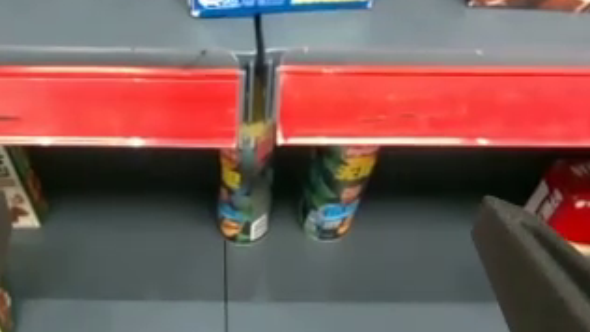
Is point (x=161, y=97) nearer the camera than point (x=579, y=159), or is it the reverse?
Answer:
point (x=161, y=97)
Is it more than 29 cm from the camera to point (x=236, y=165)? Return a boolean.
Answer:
True
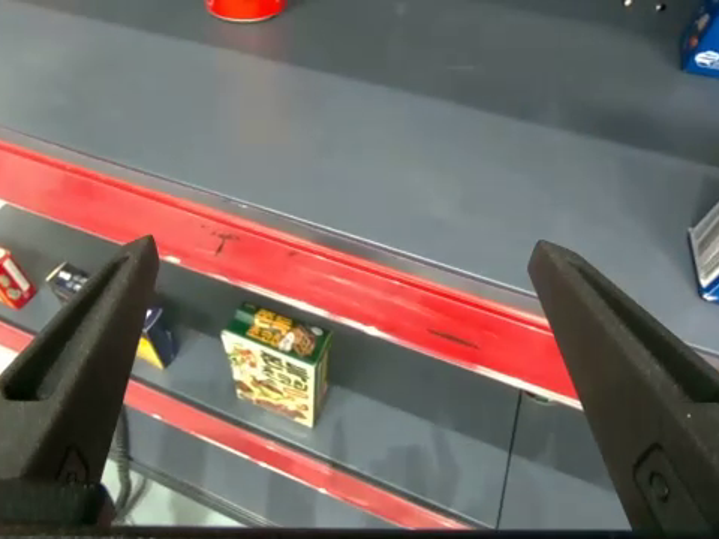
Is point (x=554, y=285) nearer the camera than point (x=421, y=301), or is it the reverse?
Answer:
point (x=554, y=285)
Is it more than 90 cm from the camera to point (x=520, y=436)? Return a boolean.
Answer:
False
